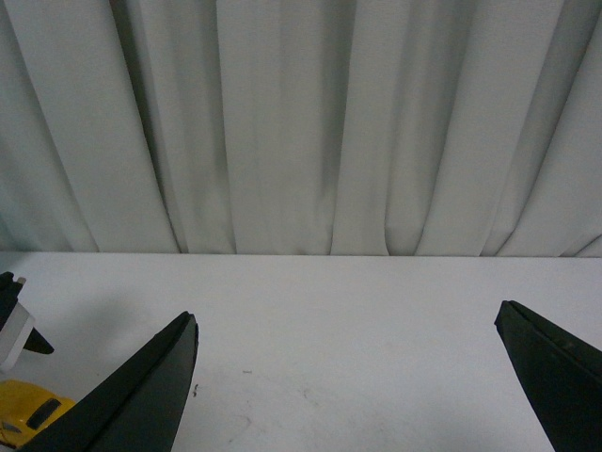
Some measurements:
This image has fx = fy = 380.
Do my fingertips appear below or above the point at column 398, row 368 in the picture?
above
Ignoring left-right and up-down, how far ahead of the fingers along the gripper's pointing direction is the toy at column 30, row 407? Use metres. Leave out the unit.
0.118
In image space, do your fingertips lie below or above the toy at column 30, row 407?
above
